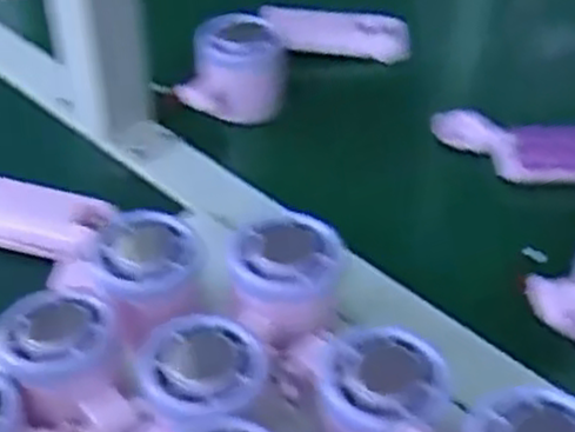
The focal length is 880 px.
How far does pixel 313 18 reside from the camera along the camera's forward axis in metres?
0.691

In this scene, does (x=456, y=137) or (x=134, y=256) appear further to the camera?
(x=456, y=137)

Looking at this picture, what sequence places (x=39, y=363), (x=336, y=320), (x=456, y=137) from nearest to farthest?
(x=39, y=363), (x=336, y=320), (x=456, y=137)

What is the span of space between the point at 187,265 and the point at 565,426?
18.3 centimetres

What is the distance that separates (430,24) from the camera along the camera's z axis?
921 mm

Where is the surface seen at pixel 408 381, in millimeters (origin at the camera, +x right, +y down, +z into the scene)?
(51, 71, 378)

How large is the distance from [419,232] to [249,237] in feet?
1.293

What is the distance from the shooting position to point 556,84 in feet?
2.822

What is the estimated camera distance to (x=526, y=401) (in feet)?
1.210

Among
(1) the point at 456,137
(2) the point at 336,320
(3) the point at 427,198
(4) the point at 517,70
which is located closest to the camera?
(2) the point at 336,320

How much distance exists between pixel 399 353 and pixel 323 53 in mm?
354

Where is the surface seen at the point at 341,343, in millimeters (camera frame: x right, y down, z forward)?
(24, 57, 396)

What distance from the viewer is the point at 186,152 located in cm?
59.1

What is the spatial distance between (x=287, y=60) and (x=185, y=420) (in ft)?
1.273

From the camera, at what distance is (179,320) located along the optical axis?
397mm

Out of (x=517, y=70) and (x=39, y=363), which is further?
(x=517, y=70)

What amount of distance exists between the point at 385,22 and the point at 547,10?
0.219 m

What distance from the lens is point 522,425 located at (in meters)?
0.361

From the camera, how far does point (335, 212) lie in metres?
0.808

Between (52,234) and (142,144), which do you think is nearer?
(52,234)

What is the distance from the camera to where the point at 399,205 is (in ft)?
2.613

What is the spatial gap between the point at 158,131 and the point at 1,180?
0.121 metres

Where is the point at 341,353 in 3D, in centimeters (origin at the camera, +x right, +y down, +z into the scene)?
(2.4, 6.1, 39.2)
